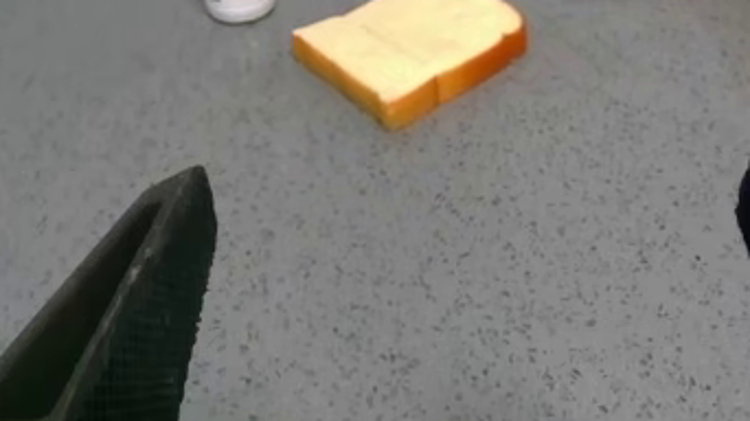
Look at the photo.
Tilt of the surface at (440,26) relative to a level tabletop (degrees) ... 0
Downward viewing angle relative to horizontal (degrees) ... 45
